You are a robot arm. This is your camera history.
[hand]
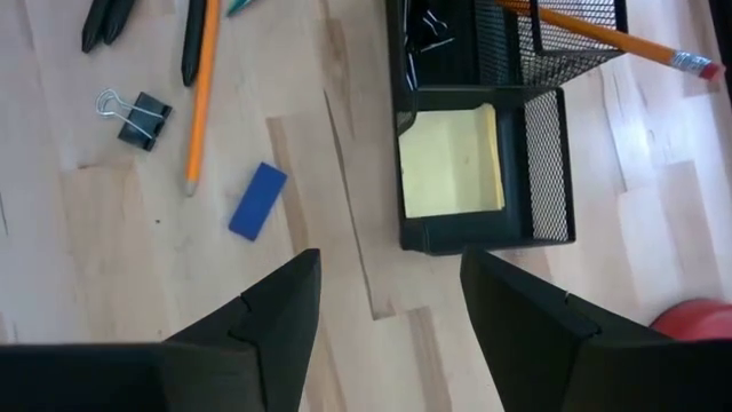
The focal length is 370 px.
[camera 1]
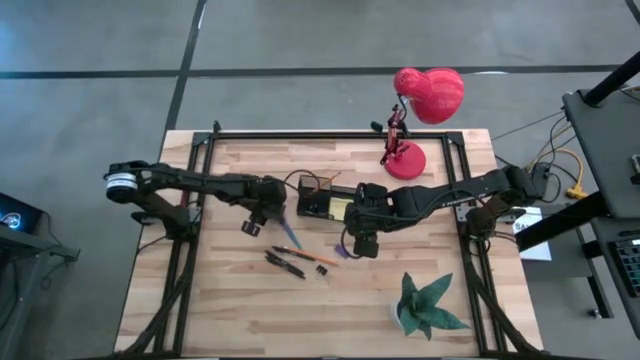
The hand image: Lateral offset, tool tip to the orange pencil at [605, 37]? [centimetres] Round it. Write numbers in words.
Right twelve centimetres.
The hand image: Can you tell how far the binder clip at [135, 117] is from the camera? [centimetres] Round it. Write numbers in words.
Twenty-three centimetres.
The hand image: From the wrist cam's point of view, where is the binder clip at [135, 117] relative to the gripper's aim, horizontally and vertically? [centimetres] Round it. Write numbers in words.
Left sixteen centimetres, up three centimetres.
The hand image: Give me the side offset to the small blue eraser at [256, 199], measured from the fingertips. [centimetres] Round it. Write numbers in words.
Left eight centimetres.
